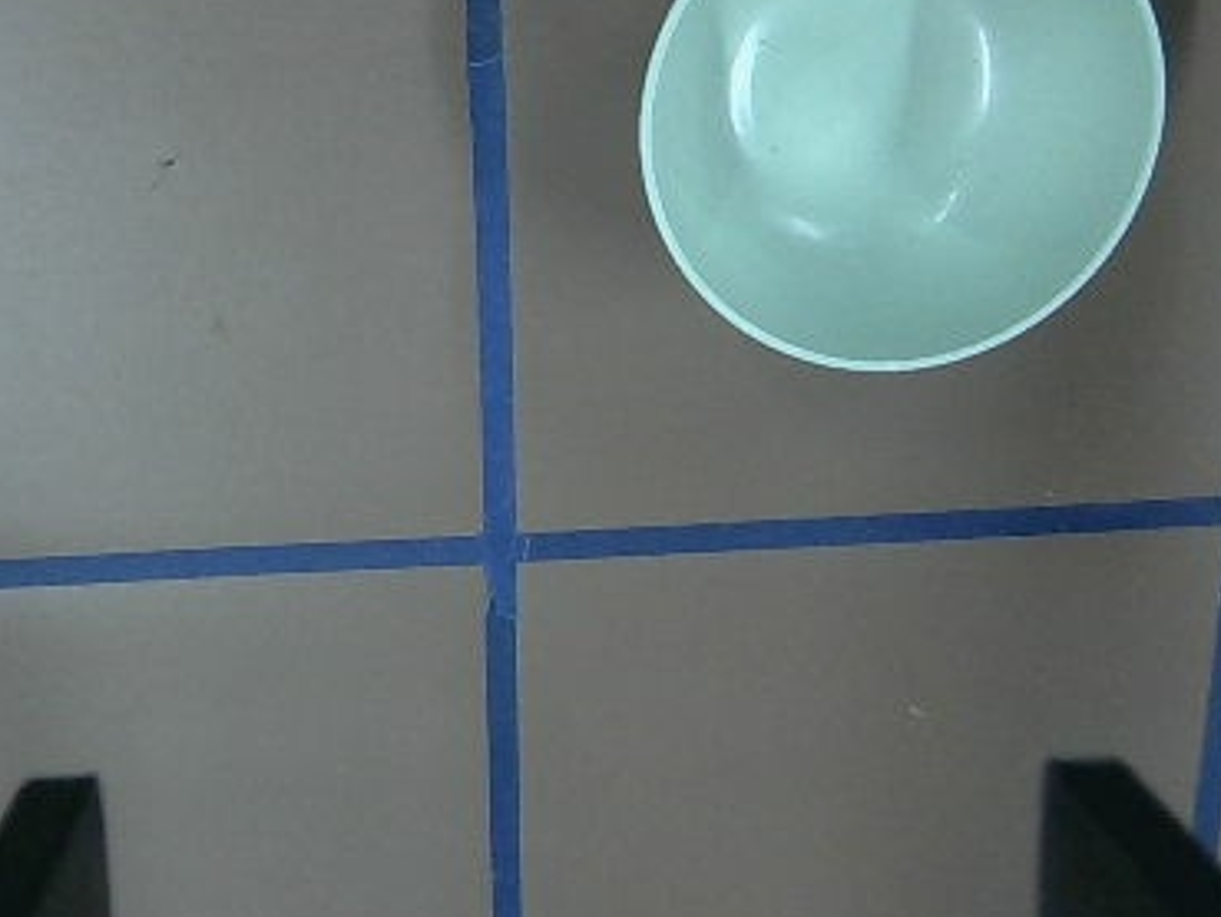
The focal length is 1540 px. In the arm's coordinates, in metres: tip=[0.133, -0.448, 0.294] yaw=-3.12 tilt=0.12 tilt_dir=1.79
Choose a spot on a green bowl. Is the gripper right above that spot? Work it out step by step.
Green bowl: at (901, 97)
Going straight down, the gripper lands at: (467, 217)
Gap right in the picture: about 0.124 m
Gap up in the picture: about 0.034 m
Picture right, in the arm's axes = (cos(yaw), sin(yaw)) = (cos(-3.12), sin(-3.12)) = (-1.000, -0.022)
Picture up, in the arm's axes = (-sin(yaw), cos(yaw)) = (0.022, -1.000)
Move = gap right * picture right + gap up * picture up = 0.124 * (-1.000, -0.022) + 0.034 * (0.022, -1.000) = (-0.123, -0.037) m
Target = tip + move = (0.133, -0.448) + (-0.123, -0.037) = (0.010, -0.485) m
Distance to move = sqrt((-0.123)^2 + (-0.037)^2) = 0.128 m
Lined up (within 0.02 m)? 0.128 >= 0.02, so no
